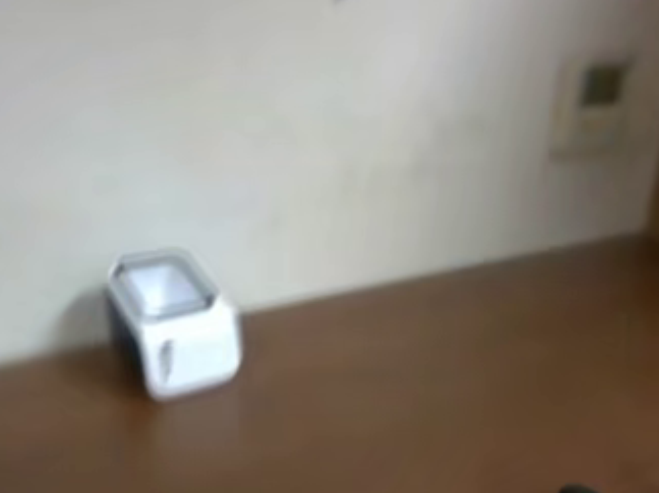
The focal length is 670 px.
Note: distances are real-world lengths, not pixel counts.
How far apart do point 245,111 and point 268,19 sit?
0.090 m

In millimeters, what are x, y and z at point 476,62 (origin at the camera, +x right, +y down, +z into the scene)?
(167, -215, 828)

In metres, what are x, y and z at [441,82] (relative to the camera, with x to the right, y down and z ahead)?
(0.124, -0.188, 0.806)

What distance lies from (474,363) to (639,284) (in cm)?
32.5

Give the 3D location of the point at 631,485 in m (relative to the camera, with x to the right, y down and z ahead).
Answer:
(0.197, 0.159, 0.460)

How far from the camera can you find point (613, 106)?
3.229 ft

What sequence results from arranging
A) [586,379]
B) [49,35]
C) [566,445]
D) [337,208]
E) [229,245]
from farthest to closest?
1. [337,208]
2. [229,245]
3. [586,379]
4. [49,35]
5. [566,445]

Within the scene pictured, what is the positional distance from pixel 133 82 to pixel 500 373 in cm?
42.3

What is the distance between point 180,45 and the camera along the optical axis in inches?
24.35

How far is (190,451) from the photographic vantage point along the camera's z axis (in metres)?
0.469

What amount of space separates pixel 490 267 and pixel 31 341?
57.3 cm

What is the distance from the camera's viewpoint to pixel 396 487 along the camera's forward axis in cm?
44.3

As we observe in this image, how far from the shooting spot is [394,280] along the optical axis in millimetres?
840

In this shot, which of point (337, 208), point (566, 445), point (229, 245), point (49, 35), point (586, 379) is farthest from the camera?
point (337, 208)

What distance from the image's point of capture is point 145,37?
598 millimetres

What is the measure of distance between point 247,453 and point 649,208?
2.806 ft

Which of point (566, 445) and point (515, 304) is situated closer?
point (566, 445)

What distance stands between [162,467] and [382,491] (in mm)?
153

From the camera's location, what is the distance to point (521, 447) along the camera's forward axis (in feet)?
1.634

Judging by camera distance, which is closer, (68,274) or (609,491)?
(609,491)

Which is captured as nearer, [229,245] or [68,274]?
[68,274]

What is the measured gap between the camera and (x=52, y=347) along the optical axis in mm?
614

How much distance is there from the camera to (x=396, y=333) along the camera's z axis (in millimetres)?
689
